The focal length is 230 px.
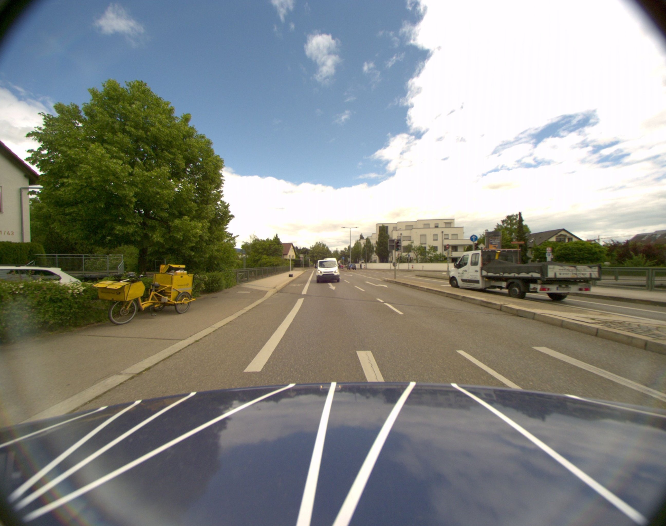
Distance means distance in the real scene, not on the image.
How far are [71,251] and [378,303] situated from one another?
23.1 metres

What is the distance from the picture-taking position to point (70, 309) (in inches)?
198

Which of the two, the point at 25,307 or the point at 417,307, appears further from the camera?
the point at 417,307

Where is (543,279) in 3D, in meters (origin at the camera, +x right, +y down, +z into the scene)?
(7.41, 0.49, 8.30)

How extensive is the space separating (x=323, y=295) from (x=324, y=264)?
9.18 metres

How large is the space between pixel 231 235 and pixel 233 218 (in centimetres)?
129

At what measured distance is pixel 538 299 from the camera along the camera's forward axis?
28.1ft

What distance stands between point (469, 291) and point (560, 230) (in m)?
67.4

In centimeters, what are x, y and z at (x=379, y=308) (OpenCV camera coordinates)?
(170, 160, 881)

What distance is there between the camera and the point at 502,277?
1012cm

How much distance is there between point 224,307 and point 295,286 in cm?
879

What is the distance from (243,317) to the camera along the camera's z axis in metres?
7.72

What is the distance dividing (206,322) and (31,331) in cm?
320

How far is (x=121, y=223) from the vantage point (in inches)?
291

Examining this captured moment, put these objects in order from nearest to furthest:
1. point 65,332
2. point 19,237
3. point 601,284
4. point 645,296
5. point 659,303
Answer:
point 65,332, point 601,284, point 659,303, point 645,296, point 19,237

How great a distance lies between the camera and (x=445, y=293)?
10.8 m

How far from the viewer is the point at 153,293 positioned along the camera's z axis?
662 centimetres

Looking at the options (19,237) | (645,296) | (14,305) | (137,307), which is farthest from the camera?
(19,237)

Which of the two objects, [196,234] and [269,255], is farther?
[269,255]

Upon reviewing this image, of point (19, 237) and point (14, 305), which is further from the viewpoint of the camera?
point (19, 237)

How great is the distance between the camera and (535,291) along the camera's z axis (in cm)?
869

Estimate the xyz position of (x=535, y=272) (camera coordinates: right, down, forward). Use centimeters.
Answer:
(739, 27, 859)

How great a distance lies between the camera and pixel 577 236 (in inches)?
2250
